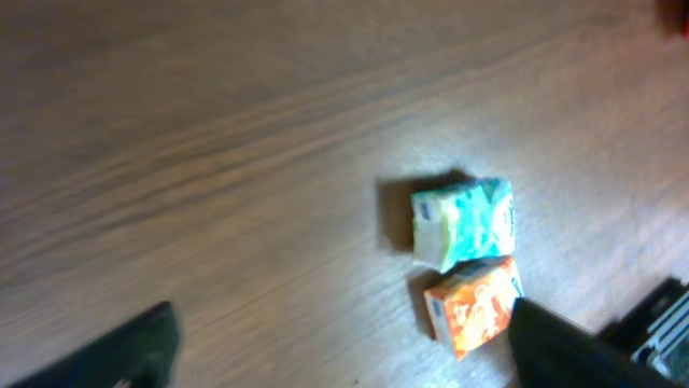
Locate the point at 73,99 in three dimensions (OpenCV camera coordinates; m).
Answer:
(-0.127, -0.044, 0.162)

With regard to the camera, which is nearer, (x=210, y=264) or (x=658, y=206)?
(x=210, y=264)

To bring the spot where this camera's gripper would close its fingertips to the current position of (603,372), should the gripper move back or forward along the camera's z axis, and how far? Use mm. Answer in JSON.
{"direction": "back", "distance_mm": 34}

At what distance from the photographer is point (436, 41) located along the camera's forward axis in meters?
0.238

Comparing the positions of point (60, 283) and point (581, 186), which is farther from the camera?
point (581, 186)

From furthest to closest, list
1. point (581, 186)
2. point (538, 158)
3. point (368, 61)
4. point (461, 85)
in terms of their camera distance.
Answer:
point (581, 186)
point (538, 158)
point (461, 85)
point (368, 61)

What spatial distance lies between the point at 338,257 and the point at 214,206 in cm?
8.5

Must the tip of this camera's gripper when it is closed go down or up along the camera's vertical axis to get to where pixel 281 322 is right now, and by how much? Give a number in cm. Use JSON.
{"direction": "down", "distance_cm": 4.7}

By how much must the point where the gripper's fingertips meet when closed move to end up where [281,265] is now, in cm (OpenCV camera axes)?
(-3.8, 1.0, 12.0)

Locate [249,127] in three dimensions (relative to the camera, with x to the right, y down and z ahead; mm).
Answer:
(-54, -37, 196)

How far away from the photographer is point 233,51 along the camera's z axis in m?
0.187

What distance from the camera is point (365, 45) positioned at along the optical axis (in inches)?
8.55

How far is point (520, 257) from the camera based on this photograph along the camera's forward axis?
30.7 cm

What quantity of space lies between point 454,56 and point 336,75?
9.3 cm

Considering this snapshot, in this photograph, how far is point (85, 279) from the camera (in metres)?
0.174

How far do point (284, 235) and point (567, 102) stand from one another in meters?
0.268

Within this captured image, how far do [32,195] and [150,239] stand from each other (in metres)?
0.053

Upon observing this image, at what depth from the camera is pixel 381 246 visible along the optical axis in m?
0.244

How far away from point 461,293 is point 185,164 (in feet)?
0.652

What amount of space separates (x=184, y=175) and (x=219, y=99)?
4.4cm

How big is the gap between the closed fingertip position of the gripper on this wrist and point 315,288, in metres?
0.137

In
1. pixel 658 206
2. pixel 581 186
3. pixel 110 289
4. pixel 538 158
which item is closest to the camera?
pixel 110 289

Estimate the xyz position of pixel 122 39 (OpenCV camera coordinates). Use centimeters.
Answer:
(-10.7, -7.4, 16.6)

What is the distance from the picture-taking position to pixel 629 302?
395 millimetres

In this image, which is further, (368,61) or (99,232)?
(368,61)

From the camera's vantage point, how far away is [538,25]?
0.274 meters

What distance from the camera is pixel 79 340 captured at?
177mm
